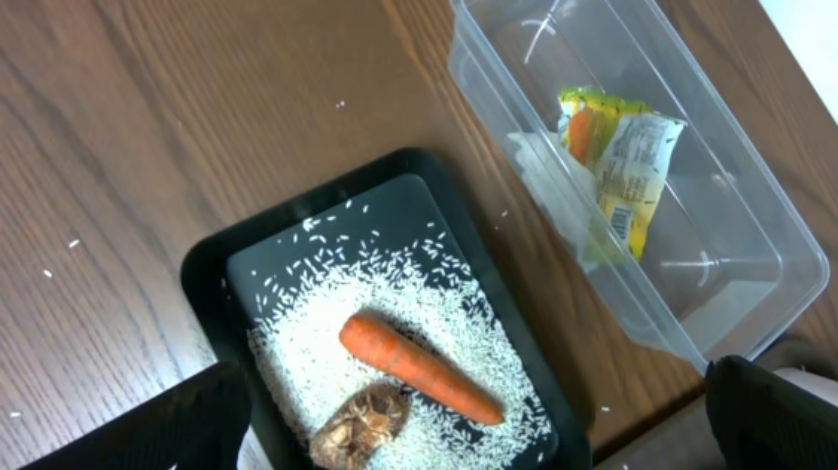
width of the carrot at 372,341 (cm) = 2.5
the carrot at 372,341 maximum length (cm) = 13.1
